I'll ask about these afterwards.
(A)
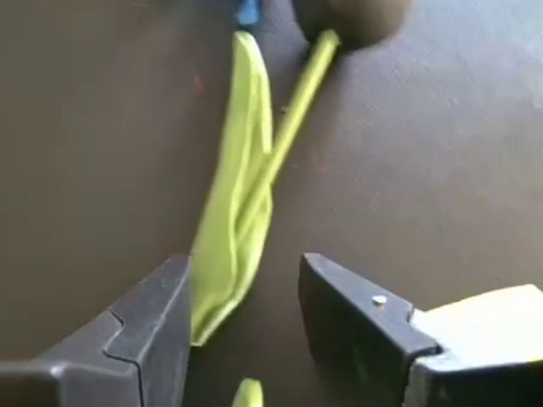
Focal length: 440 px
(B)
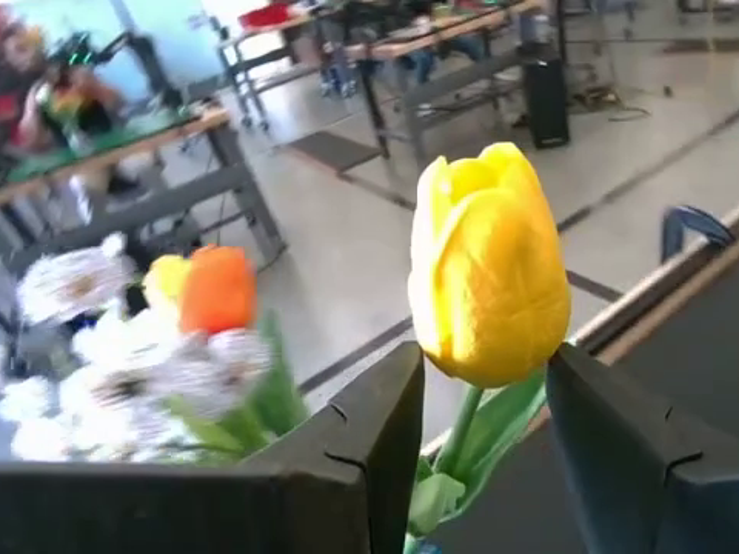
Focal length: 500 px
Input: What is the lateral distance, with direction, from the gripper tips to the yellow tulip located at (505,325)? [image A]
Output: 0.068 m right
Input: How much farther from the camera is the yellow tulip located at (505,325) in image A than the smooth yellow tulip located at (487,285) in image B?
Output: 0.023 m
